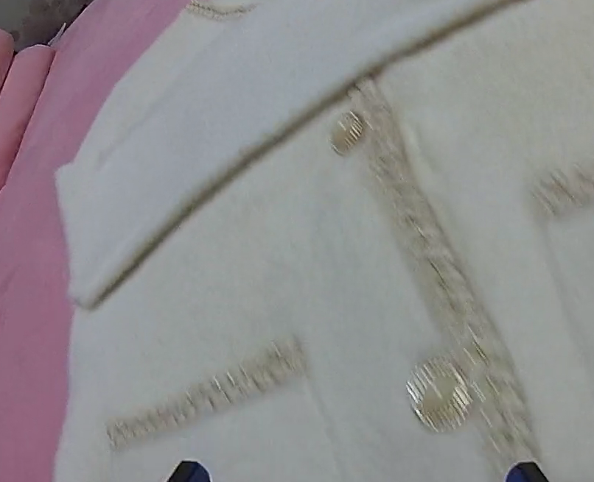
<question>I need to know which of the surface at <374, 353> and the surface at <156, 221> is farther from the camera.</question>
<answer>I'd go with the surface at <156, 221>.</answer>
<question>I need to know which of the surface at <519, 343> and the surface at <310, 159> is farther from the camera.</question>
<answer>I'd go with the surface at <310, 159>.</answer>
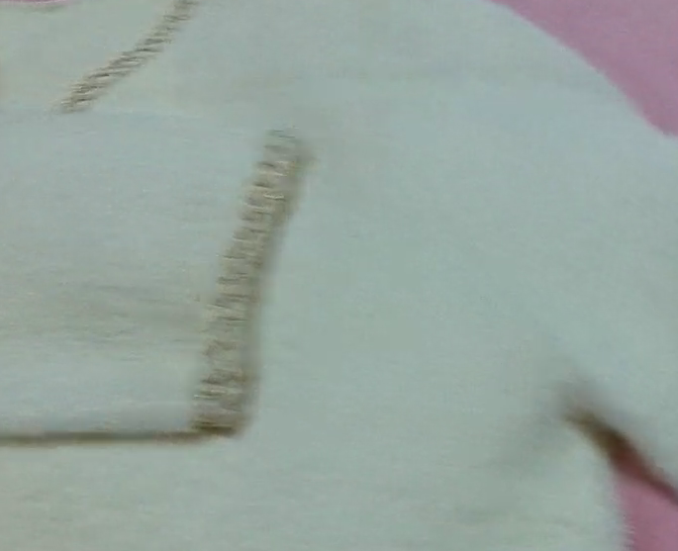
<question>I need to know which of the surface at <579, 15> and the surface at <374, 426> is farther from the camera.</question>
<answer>I'd go with the surface at <579, 15>.</answer>
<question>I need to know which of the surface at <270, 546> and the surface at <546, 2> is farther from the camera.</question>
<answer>I'd go with the surface at <546, 2>.</answer>
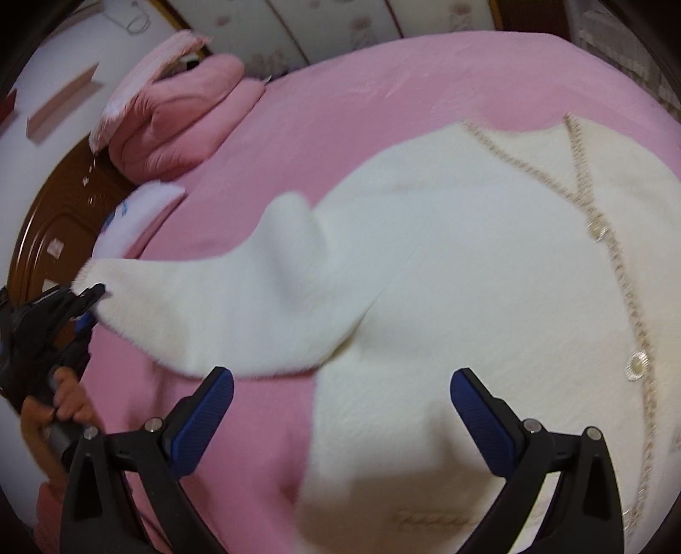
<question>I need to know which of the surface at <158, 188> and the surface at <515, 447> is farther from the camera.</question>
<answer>I'd go with the surface at <158, 188>.</answer>
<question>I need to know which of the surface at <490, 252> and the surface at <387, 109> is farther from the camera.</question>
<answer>I'd go with the surface at <387, 109>.</answer>
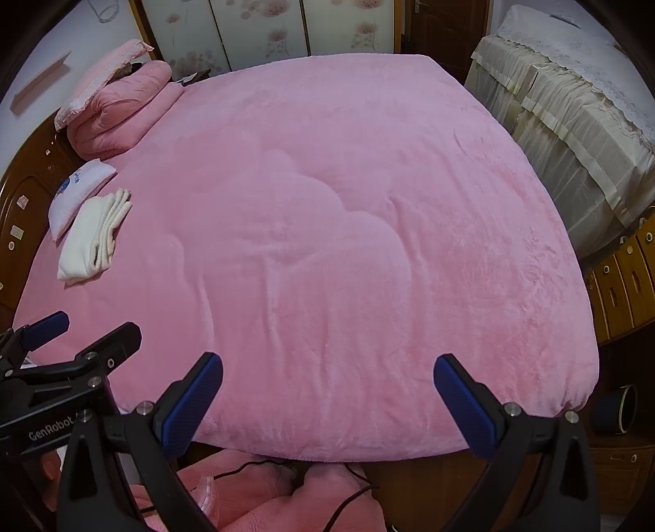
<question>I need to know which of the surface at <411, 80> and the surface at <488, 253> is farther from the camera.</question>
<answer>I'd go with the surface at <411, 80>.</answer>
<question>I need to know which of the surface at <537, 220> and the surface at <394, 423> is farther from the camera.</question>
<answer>I'd go with the surface at <537, 220>.</answer>
